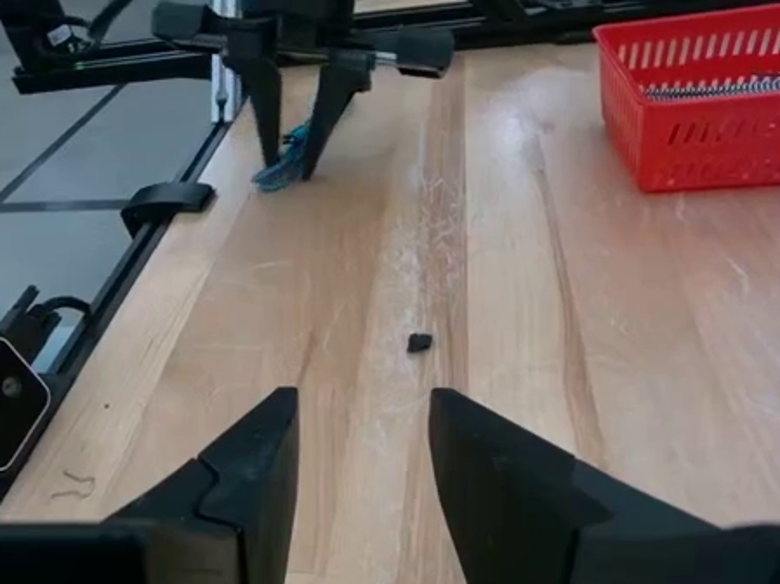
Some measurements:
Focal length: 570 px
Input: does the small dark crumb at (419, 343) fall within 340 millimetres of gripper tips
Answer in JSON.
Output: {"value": true}
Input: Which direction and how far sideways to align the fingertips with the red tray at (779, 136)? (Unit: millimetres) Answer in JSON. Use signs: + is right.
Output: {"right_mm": 216}
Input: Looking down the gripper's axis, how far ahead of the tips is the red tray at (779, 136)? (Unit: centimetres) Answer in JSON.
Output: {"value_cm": 18.8}
